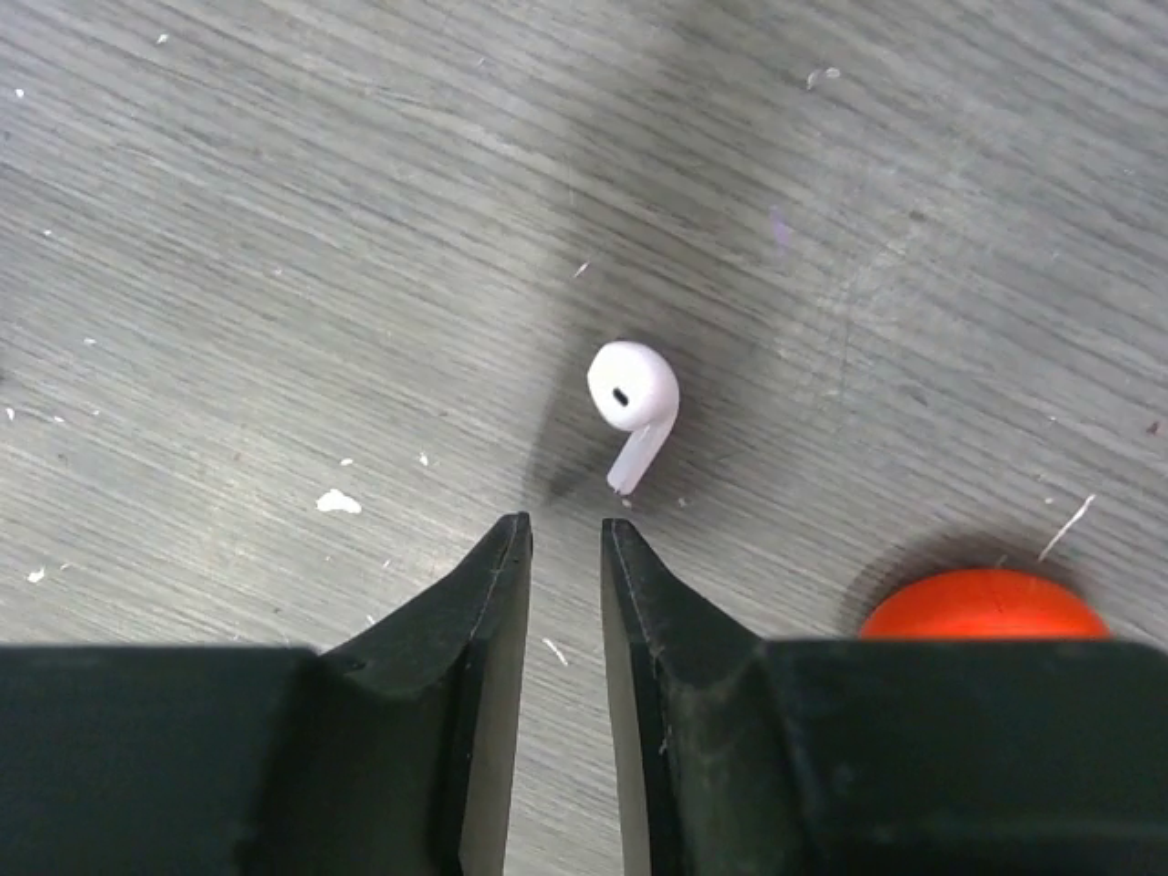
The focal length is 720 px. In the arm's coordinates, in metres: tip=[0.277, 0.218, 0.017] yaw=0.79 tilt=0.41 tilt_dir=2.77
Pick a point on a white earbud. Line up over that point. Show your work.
White earbud: pixel (634, 387)
Spot straight below the gripper: (570, 511)
Error right in the image ≈ 0.014 m
Error up in the image ≈ 0.035 m
Image right, in the arm's axes = (cos(yaw), sin(yaw)) = (cos(0.79), sin(0.79)) = (0.704, 0.710)
Image up, in the arm's axes = (-sin(yaw), cos(yaw)) = (-0.710, 0.704)
Move = error right × image right + error up × image up = 0.014 × (0.704, 0.710) + 0.035 × (-0.710, 0.704) = (-0.015, 0.035) m
Target = tip + move = (0.277, 0.218) + (-0.015, 0.035) = (0.262, 0.253) m
Distance to move = √((-0.015)² + 0.035²) = 0.038 m
Lined up already (within 0.02 m)? 0.038 ≥ 0.02, so no
